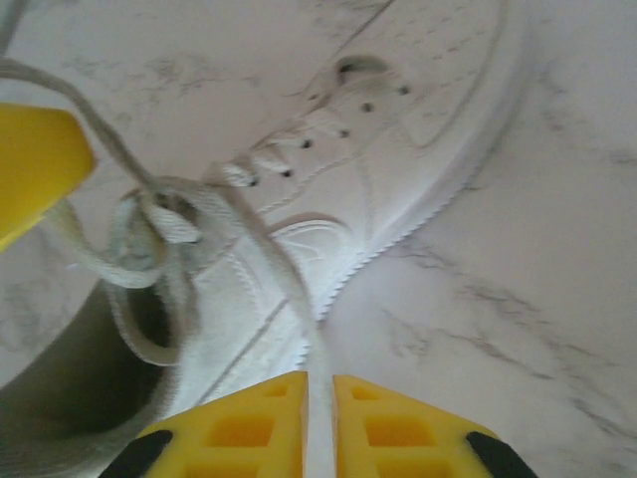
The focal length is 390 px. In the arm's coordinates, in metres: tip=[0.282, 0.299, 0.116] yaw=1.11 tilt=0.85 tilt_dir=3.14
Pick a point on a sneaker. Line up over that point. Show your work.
Sneaker: at (220, 274)
Where the gripper would land: (422, 382)
Error right in the image ~ -0.041 m
Error up in the image ~ 0.035 m
Image right, in the arm's axes = (cos(yaw), sin(yaw)) = (cos(1.11), sin(1.11)) = (0.445, 0.896)
Image up, in the arm's axes = (-sin(yaw), cos(yaw)) = (-0.896, 0.445)
Move = error right * image right + error up * image up = -0.041 * (0.445, 0.896) + 0.035 * (-0.896, 0.445) = (-0.050, -0.021) m
Target = tip + move = (0.282, 0.299) + (-0.050, -0.021) = (0.232, 0.278) m
Length of the move = sqrt((-0.050)**2 + (-0.021)**2) = 0.054 m
Lined up before moving (within 0.02 m)? 0.054 >= 0.02, so no
